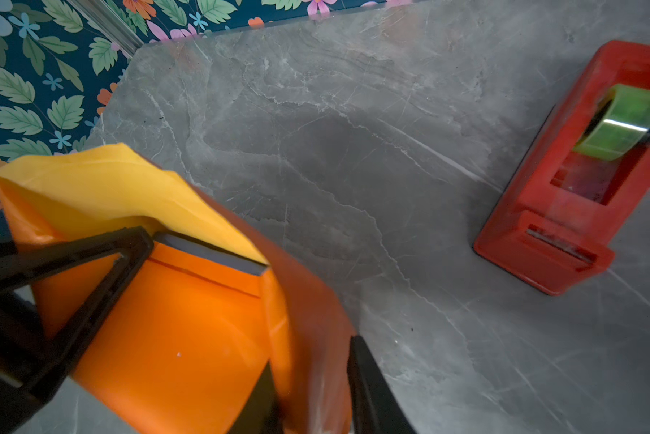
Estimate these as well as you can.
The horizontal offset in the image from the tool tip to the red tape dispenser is 6.6 inches right.
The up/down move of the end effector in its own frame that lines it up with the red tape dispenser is 1.2 inches up.
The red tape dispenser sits 6.1 inches from the camera.
